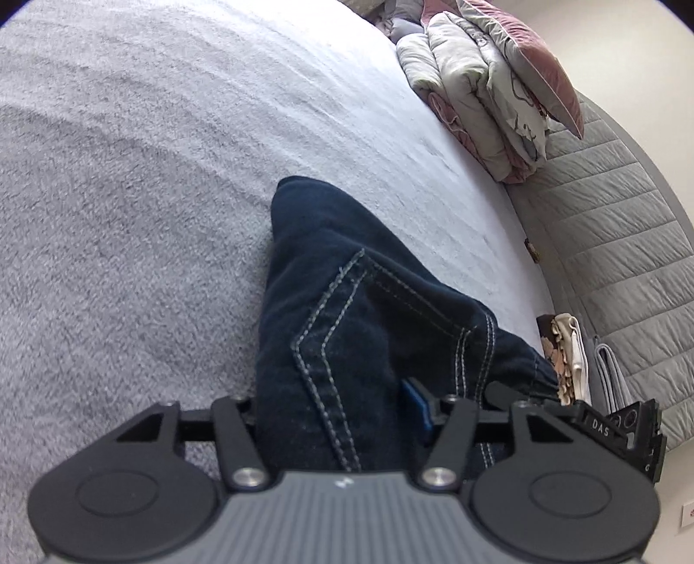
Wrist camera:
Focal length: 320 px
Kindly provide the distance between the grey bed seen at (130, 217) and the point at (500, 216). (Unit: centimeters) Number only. 81.3
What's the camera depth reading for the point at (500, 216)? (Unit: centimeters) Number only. 74.0
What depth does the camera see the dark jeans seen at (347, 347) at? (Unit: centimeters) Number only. 12.9
